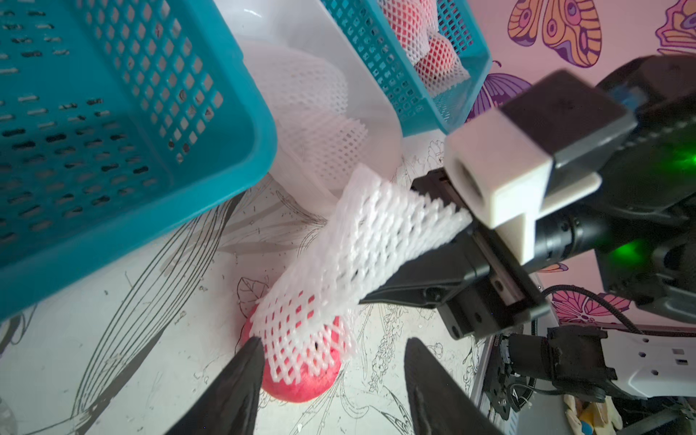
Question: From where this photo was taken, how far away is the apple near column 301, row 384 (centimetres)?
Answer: I'd estimate 15.4 centimetres.

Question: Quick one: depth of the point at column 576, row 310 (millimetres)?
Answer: Its depth is about 647 millimetres.

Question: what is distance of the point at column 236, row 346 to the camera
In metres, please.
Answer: It's about 0.197 metres away.

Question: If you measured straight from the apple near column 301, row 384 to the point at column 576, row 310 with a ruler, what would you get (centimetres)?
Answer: Looks like 83.8 centimetres.

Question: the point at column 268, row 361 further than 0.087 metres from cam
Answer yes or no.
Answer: Yes

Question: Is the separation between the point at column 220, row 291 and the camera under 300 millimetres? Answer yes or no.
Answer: Yes

